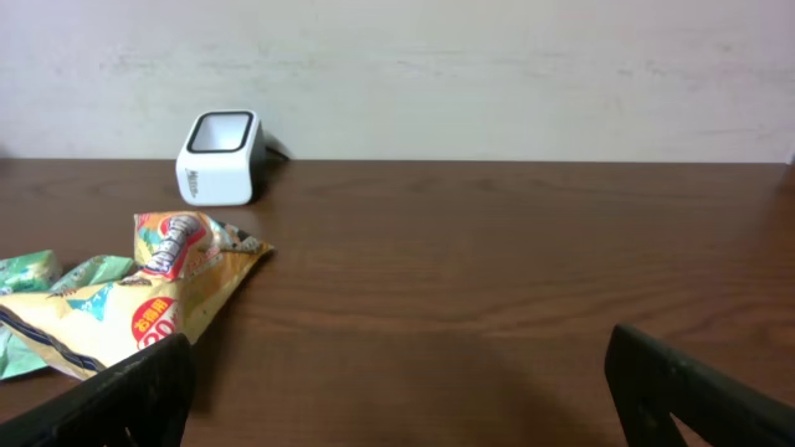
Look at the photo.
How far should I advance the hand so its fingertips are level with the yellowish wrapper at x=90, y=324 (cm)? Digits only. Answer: 10.9
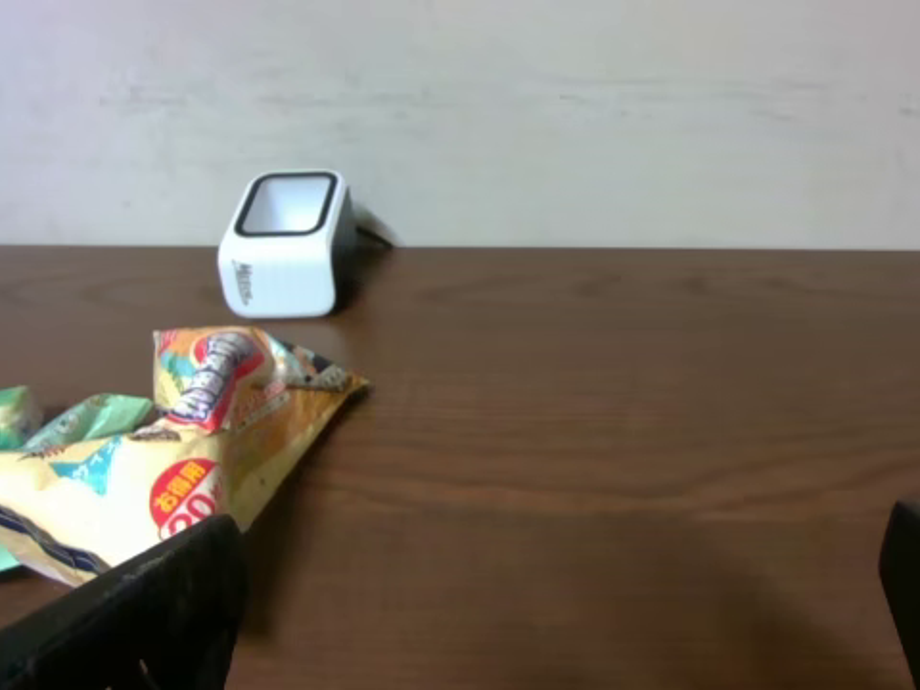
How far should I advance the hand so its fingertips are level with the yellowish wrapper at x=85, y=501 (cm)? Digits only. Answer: 10.9
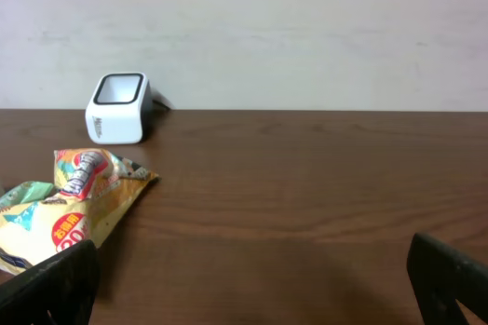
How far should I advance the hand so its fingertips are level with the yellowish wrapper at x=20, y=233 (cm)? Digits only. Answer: 10.8
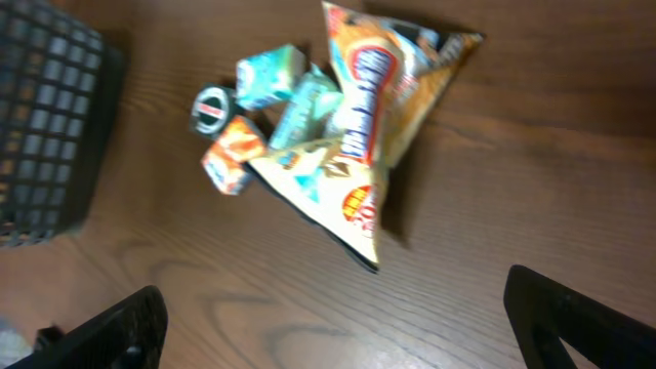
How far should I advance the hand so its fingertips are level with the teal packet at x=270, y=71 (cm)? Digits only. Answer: 28.4
